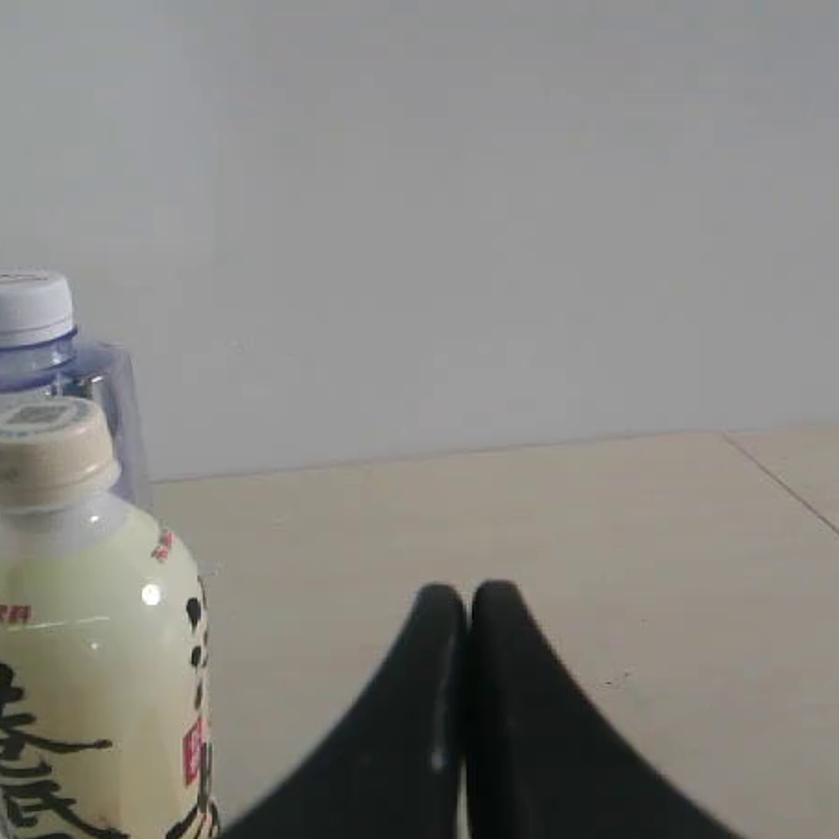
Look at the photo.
forward gap from the jaw tips along the tool axis to the white cap @ 17,308 (centimetres): 18
planar fingertip move to the white cap @ 17,308 (centimetres): 14 left, 0 up
hand lateral shift for the red-labelled milk tea bottle @ 74,609 (centimetres): 9 left
remaining stroke from the fingertips to the red-labelled milk tea bottle @ 74,609 (centimetres): 8
